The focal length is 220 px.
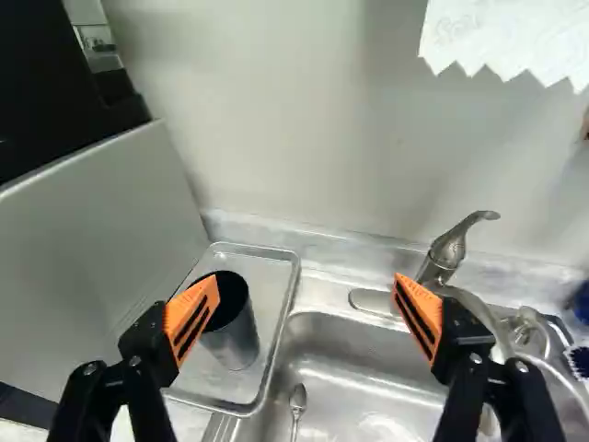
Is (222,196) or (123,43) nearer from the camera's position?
(123,43)

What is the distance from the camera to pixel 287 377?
20.60 inches

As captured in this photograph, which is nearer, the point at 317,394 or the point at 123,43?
the point at 123,43

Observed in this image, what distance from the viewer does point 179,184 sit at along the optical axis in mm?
414

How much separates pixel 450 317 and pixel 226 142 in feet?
1.471

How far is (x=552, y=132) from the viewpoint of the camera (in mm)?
305

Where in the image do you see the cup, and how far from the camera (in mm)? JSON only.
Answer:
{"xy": [237, 336], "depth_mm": 288}

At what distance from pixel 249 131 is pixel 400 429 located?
0.697 m

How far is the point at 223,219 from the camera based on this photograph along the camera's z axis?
1.766ft

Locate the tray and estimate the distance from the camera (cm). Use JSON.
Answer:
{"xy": [287, 298], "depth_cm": 45.3}

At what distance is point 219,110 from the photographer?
39.5cm

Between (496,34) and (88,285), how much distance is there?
1.528 feet

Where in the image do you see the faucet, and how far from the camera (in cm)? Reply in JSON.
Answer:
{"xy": [450, 247], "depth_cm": 33.4}

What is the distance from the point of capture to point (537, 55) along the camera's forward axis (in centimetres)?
12.6

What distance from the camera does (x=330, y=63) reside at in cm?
31.5

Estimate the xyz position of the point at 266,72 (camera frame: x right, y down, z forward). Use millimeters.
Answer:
(-57, -245, 340)

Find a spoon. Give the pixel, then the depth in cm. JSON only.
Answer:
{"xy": [296, 401], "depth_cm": 49.7}

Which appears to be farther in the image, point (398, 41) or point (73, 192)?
point (398, 41)

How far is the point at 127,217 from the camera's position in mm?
321

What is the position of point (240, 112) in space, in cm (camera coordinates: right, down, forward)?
(-11.1, -20.8, 39.0)

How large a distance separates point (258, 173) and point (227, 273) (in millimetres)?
235
